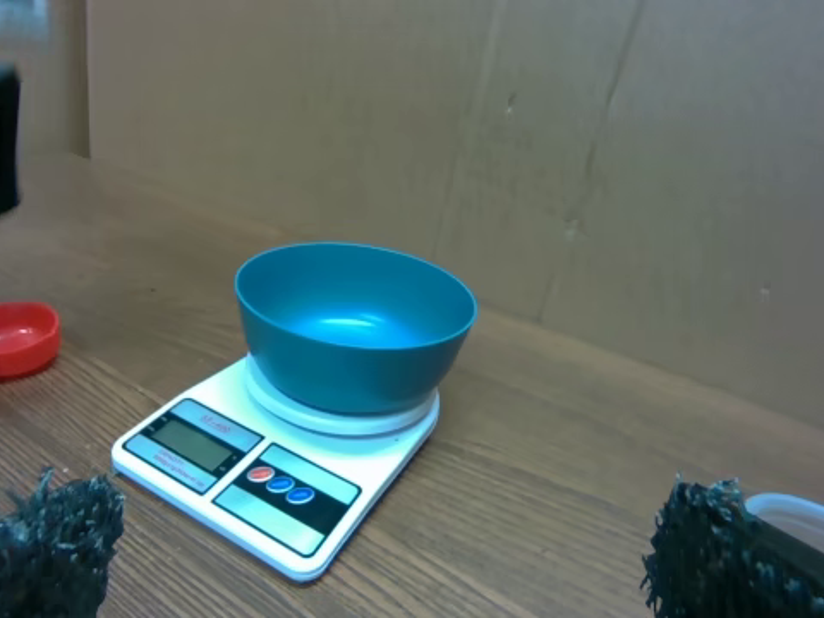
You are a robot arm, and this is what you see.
After a 70 centimetres push forward along its pointing axis, is the end effector still shy of the scoop @ 7,337?
(1) No
(2) Yes
1
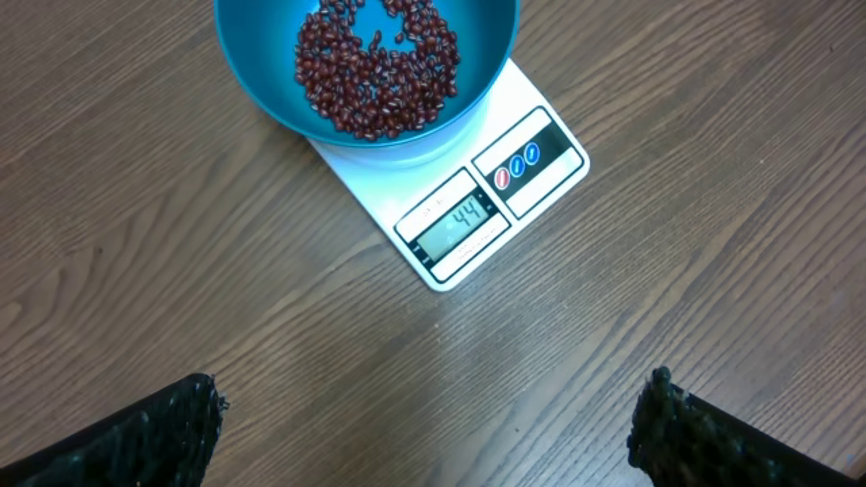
After a 14 centimetres push forward along its pointing axis, is the end effector still shy of the teal bowl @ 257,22?
(1) No
(2) Yes
2
